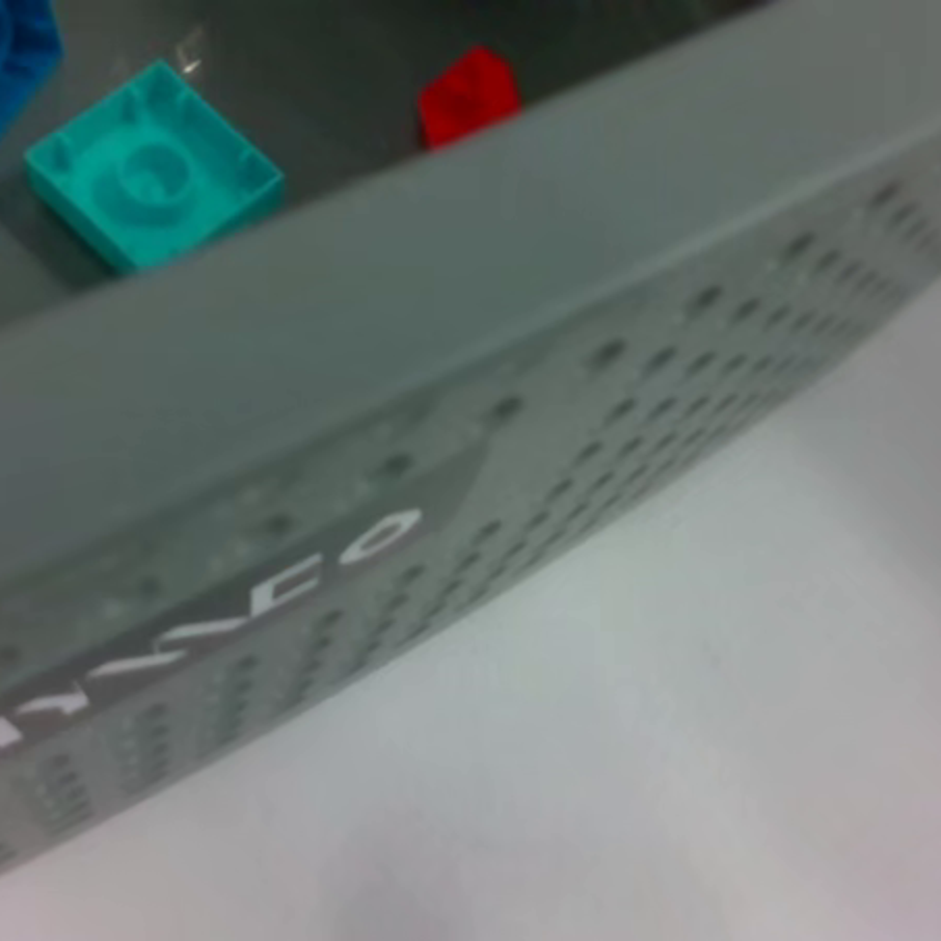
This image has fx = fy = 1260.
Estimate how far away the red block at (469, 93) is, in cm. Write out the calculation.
Physical size ≈ 1.9 cm
Endpoints: (420, 118), (513, 72)
Size in the image = √((513 − 420)² + (118 − 72)²) = 104 px
Depth = focal length × physical size ÷ size in the image = 1260 × 1.9 ÷ 104 = 23.0 cm
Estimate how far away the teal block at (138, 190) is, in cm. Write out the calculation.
Physical size ≈ 3.2 cm
Endpoints: (87, 242), (217, 111)
Size in the image = √((217 − 87)² + (242 − 111)²) = 185 px
Depth = focal length × physical size ÷ size in the image = 1260 × 3.2 ÷ 185 = 21.8 cm
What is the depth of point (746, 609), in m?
0.23
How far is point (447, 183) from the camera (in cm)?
6.1
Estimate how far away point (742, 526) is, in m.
0.23
